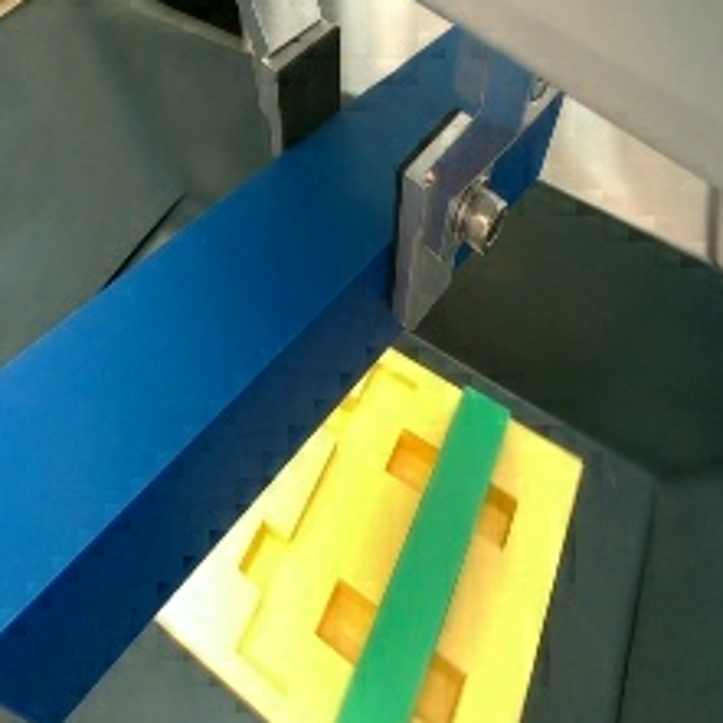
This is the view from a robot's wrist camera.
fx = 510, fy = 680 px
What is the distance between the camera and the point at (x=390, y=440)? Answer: Around 16.2 in.
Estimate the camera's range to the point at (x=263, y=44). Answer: Around 5.5 in.
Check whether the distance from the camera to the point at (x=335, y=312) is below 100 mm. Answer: No.
